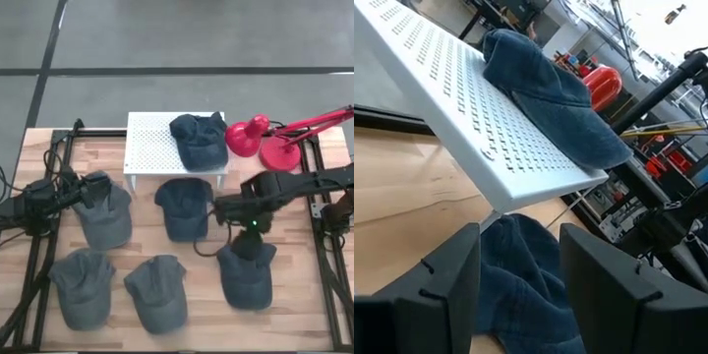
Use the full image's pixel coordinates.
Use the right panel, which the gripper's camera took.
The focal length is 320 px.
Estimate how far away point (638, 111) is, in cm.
115.2
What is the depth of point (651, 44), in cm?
384.0
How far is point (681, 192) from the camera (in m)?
1.031
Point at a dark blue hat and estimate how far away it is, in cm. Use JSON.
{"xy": [550, 88], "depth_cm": 32.1}
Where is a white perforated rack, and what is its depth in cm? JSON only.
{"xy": [440, 80], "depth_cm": 21.0}
